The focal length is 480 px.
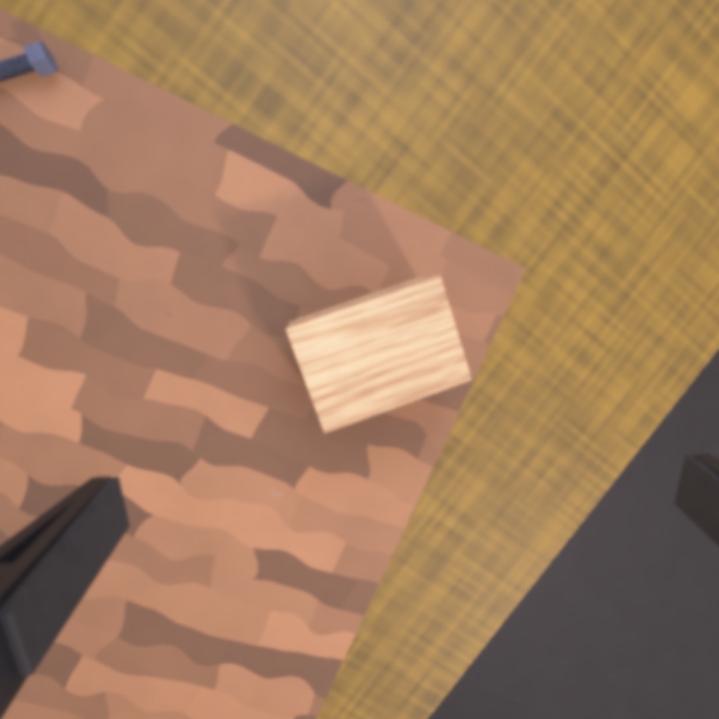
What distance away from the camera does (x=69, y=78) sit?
6.94 inches

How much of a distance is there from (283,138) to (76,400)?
13.3cm

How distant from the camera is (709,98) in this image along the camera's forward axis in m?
0.202

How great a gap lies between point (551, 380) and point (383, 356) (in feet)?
0.304

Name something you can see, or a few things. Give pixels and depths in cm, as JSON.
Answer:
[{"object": "bolt", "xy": [5, 69], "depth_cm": 16.8}, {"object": "block", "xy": [378, 351], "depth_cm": 16.6}]

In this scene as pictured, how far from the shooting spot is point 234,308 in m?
0.195

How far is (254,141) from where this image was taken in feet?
0.610

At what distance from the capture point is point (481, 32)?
188mm

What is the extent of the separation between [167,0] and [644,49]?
7.50 inches

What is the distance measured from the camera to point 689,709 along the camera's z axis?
1.428m

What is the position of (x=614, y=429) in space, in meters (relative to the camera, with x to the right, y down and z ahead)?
(0.120, 0.033, 0.221)

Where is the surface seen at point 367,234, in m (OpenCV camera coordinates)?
(0.003, -0.051, 0.195)

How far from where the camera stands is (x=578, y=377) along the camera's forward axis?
8.46 inches

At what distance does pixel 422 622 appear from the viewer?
226 millimetres
